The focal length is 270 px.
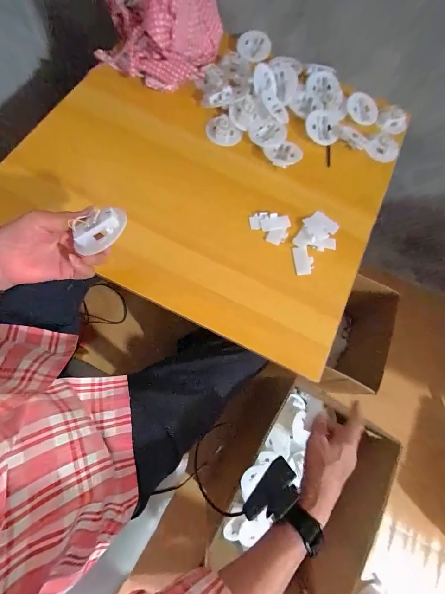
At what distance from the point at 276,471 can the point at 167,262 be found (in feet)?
1.027

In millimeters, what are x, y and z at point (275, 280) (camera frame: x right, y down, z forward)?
(83, -27, 430)

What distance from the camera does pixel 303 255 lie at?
1.440 ft

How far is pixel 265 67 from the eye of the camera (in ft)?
1.637

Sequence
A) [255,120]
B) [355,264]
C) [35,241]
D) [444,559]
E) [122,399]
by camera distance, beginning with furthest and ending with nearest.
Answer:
[444,559] → [255,120] → [355,264] → [122,399] → [35,241]

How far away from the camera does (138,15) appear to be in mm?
470

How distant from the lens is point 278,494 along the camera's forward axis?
0.993 ft

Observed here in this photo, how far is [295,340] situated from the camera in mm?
405

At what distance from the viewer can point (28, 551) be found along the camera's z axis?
23.8cm

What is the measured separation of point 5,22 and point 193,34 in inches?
19.40

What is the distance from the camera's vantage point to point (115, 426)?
0.368m

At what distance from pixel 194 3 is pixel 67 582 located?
0.838m

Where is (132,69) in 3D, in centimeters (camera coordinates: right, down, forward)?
(-16.4, -41.6, 50.2)

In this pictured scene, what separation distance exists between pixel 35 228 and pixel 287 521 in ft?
1.342

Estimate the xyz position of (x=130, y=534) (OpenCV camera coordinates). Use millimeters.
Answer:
(-138, 357, 412)

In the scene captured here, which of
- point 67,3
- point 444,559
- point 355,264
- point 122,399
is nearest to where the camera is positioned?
point 122,399

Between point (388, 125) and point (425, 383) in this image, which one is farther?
point (425, 383)

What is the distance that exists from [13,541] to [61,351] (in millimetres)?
224

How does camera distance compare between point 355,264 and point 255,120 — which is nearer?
point 355,264

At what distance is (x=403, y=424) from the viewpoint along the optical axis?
2.947ft

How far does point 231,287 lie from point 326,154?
0.320 m

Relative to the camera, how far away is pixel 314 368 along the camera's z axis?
0.395m
